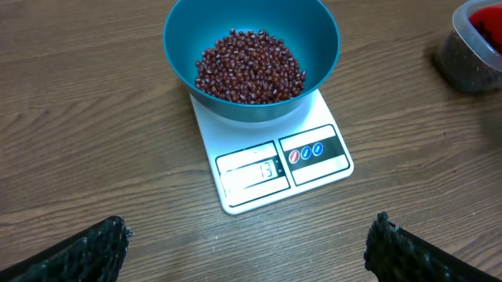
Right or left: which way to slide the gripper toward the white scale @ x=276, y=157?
Right.
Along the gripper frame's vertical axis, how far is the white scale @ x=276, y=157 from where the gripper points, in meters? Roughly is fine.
Down: 0.07 m.
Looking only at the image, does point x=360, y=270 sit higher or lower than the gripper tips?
Lower.
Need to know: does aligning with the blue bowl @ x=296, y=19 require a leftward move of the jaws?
No.
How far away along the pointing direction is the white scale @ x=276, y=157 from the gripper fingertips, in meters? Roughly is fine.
0.17 m.
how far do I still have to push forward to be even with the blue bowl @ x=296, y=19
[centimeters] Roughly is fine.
25 cm.
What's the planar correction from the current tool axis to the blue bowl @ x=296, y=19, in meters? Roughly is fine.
Right: 0.05 m, then up: 0.07 m.
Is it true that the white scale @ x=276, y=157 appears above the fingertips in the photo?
Yes.
